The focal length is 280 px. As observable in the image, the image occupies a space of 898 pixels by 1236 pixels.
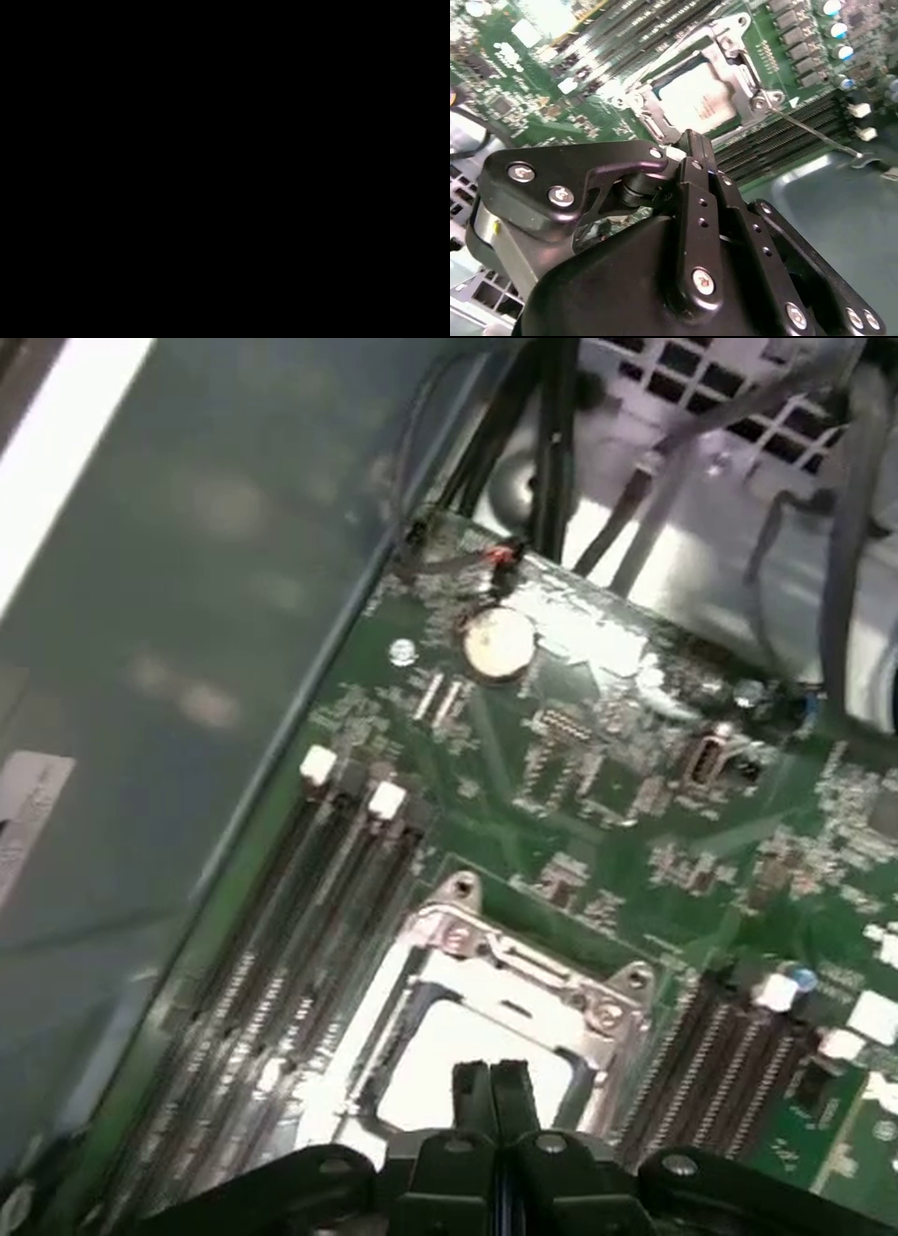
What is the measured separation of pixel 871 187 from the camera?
0.585 feet

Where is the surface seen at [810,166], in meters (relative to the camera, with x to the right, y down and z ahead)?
(0.109, 0.000, 0.219)

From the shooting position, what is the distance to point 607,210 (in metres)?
0.105

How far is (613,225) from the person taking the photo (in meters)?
0.261

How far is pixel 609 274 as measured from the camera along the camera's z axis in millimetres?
65

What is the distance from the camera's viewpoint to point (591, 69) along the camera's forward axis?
0.180 m

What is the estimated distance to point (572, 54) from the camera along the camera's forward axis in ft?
0.568

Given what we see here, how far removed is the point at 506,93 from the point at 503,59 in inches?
0.93

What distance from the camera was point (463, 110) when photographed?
0.638 ft

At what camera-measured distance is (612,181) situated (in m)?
0.100

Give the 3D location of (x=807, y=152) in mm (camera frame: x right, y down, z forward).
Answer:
(104, -10, 214)

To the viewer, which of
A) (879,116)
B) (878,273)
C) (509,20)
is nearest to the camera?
(878,273)

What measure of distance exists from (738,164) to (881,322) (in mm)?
146

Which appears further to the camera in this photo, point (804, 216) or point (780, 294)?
point (804, 216)

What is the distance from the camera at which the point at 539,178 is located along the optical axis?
76mm

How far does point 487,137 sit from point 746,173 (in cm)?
20.8

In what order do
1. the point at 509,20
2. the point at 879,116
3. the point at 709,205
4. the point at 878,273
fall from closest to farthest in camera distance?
the point at 709,205, the point at 878,273, the point at 509,20, the point at 879,116

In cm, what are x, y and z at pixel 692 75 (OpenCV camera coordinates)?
(1.3, -5.8, 17.7)

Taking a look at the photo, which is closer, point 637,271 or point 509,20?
point 637,271

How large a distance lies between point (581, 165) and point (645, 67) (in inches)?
4.44

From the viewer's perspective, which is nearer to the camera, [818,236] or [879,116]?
[818,236]

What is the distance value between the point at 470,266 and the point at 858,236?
236 millimetres

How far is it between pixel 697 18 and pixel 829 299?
156 millimetres
